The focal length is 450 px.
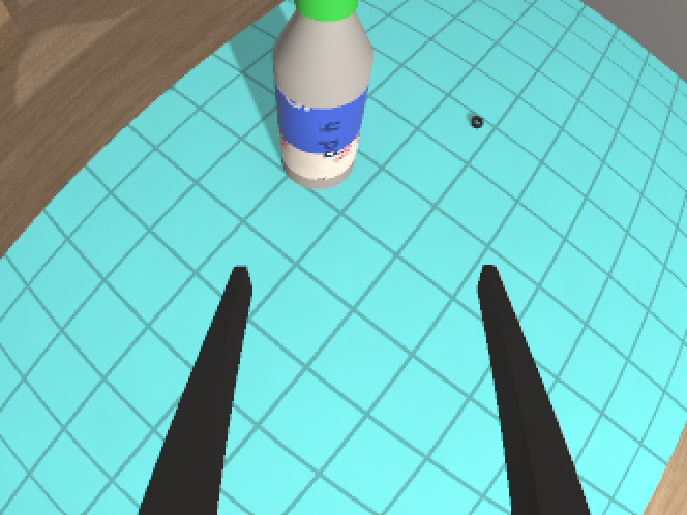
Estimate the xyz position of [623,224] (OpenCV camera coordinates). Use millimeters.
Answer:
(236, -27, 326)

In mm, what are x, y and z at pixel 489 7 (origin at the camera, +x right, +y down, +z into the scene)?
(151, -260, 398)

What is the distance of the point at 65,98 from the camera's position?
1.367 m

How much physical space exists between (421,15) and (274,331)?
1.053 ft

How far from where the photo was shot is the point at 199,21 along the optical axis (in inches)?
59.58

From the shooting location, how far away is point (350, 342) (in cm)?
28.1

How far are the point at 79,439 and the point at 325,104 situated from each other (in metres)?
0.262

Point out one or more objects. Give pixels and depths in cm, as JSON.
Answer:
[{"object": "bottle", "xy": [321, 77], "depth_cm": 20.5}]

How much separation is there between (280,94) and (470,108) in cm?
18.8

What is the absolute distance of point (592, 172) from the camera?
33.9 cm

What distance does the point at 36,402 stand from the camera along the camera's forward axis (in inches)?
9.81

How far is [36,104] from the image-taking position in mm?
1353

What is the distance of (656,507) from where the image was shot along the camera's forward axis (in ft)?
3.435

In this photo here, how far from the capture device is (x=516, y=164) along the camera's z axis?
334 millimetres

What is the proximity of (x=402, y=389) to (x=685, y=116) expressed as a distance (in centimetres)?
43.3
